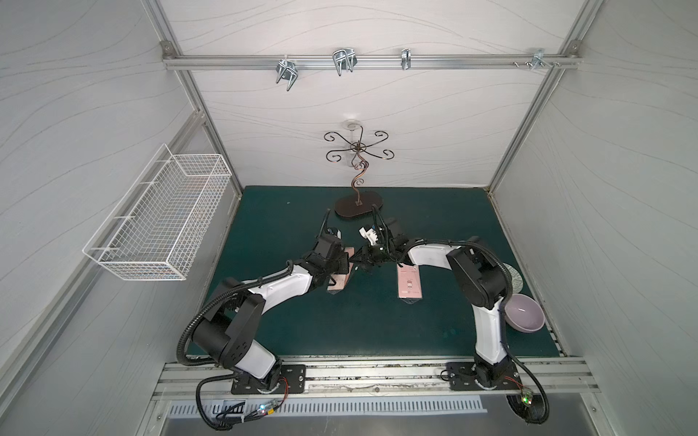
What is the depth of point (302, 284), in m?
0.616
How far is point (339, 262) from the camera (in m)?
0.823
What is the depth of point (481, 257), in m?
0.599
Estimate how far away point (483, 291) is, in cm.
53.6
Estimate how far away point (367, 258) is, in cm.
84.8
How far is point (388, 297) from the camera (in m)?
0.908
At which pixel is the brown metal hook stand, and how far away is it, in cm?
(354, 205), 115.9 cm
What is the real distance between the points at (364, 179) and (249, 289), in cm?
67.8
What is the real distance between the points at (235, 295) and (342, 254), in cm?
37.6
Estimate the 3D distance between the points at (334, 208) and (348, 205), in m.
0.064
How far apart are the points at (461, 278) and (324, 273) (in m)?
0.331
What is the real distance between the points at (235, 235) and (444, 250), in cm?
87.0
